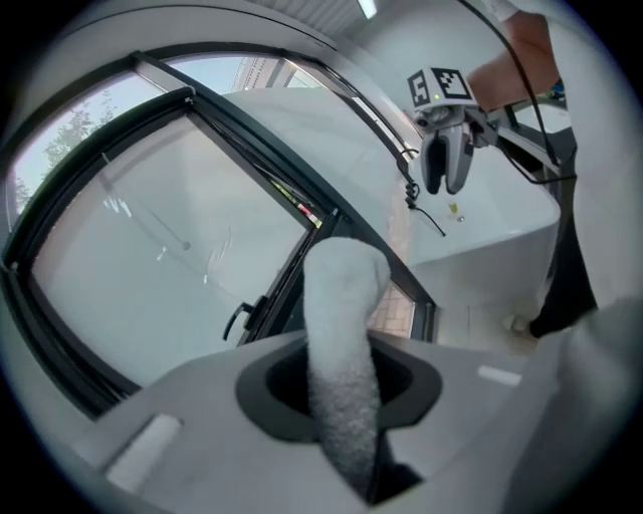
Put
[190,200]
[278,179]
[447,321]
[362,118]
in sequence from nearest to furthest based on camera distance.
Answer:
[190,200], [278,179], [447,321], [362,118]

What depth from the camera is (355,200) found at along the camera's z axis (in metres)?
0.799

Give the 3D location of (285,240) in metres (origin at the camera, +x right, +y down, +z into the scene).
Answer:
(-0.141, -0.050, 0.526)

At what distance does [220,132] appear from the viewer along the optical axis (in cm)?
38.6

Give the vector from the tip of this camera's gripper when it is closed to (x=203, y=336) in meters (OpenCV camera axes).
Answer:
(-0.327, 0.163, 0.195)

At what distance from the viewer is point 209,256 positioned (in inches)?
14.24

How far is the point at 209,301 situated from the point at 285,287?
21.8 centimetres

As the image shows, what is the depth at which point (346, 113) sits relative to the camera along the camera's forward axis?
116.9 centimetres

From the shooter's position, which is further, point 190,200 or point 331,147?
point 331,147

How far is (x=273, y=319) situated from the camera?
1.043 ft

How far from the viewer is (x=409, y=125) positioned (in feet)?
5.929

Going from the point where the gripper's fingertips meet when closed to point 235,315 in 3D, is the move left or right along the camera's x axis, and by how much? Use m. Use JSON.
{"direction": "left", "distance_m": 0.256}

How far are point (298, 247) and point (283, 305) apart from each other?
218 millimetres

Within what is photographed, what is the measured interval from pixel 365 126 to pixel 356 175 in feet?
3.373

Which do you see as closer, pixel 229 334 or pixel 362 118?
pixel 229 334

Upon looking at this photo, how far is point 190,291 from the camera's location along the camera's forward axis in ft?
1.022

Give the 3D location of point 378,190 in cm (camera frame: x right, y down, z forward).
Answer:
(38.0, -46.5, 101.8)

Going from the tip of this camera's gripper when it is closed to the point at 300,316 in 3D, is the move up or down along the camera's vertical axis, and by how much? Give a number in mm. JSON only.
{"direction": "down", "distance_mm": 100}

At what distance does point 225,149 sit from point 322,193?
39.5 cm

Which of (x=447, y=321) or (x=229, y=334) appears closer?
(x=229, y=334)

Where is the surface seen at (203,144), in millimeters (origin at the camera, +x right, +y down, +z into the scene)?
(-444, -402, 389)

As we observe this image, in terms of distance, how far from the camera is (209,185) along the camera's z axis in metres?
0.387

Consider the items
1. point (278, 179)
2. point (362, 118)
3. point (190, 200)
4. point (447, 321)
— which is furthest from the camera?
point (362, 118)

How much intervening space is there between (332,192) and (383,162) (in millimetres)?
1125

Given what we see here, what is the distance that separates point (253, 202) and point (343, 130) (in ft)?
3.390

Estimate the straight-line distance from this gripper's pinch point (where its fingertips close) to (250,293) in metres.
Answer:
0.382

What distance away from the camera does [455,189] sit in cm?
15.8
